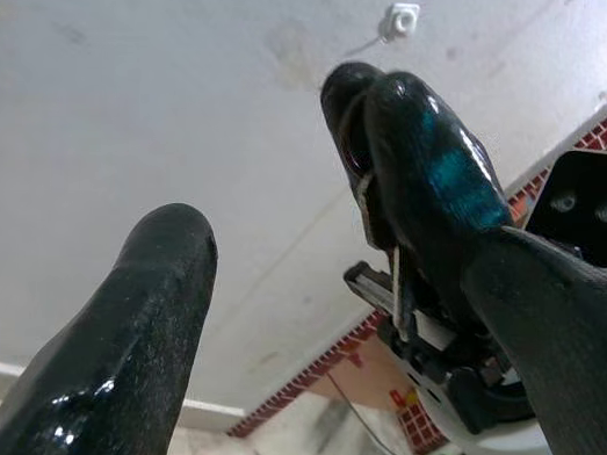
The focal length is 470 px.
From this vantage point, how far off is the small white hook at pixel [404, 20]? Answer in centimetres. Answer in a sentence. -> The depth of the small white hook at pixel [404, 20] is 65.0 centimetres.
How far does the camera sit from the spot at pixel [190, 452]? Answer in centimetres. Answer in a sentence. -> The estimated depth of the spot at pixel [190, 452] from the camera is 106.9 centimetres.
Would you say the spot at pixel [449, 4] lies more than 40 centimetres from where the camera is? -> yes
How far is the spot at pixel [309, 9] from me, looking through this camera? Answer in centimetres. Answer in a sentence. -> Looking through the camera, the spot at pixel [309, 9] is about 59.5 centimetres away.
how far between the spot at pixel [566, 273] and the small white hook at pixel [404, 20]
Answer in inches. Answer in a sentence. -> The Euclidean distance from the spot at pixel [566, 273] to the small white hook at pixel [404, 20] measures 25.8 inches.
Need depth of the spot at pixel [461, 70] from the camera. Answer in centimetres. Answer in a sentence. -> The spot at pixel [461, 70] has a depth from the camera of 74.8 centimetres.
